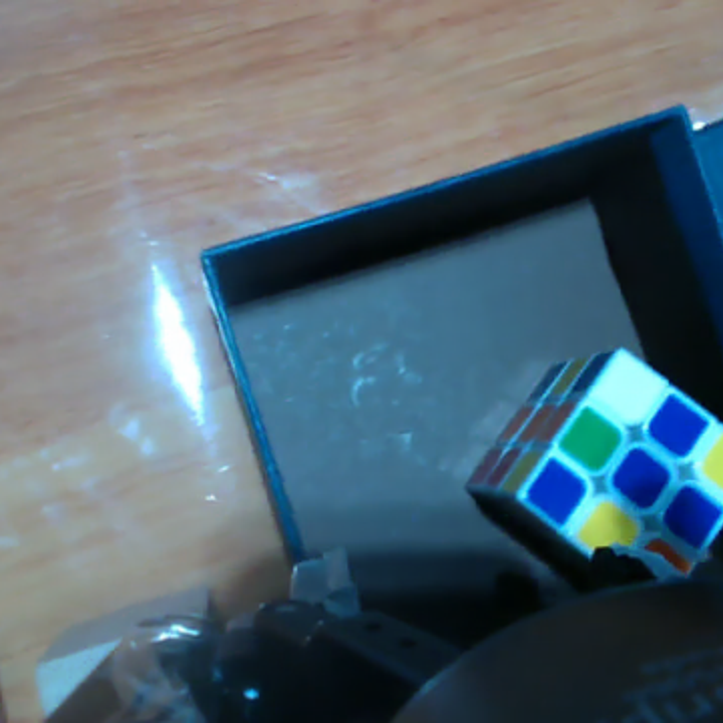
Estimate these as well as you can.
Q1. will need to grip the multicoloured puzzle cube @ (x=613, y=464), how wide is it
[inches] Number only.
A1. 2.8

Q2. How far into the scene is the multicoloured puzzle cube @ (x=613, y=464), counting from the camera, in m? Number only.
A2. 0.266

